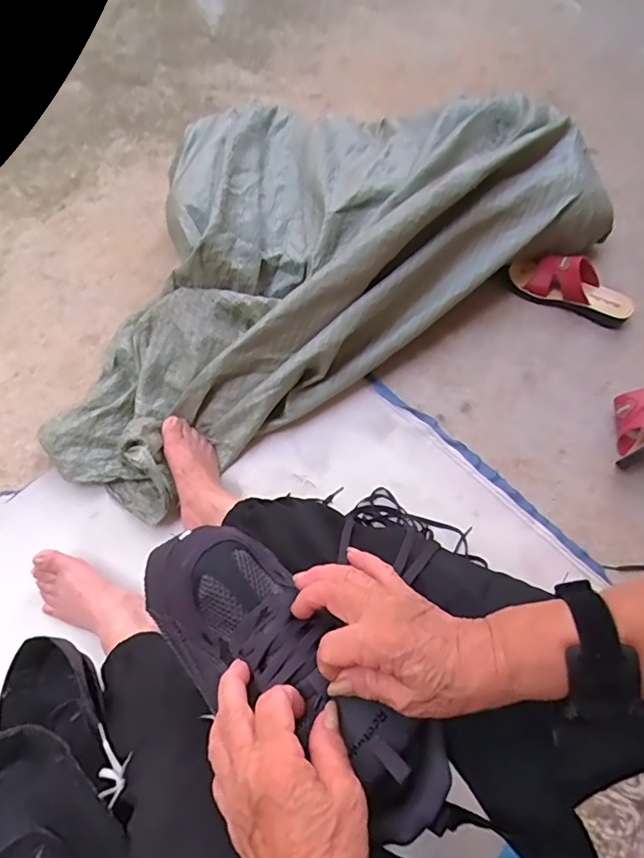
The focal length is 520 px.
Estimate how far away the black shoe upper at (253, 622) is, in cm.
36.2
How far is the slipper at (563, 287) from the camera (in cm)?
100.7
